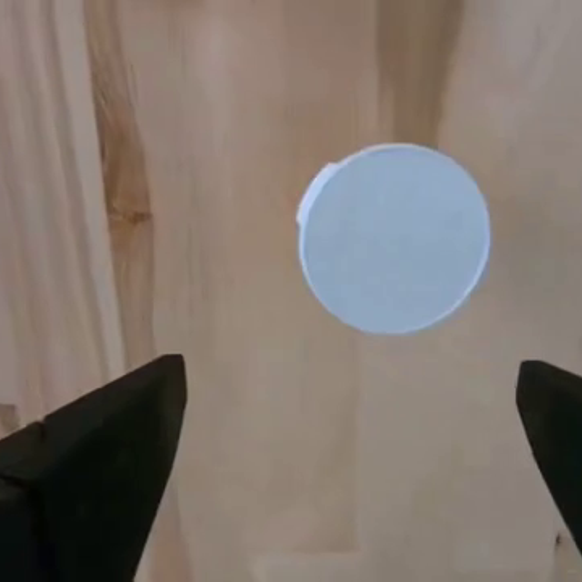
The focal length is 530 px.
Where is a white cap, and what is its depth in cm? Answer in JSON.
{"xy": [393, 210], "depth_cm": 12.0}
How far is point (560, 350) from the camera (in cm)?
20.0
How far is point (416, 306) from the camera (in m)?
0.12
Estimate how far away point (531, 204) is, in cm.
18.5
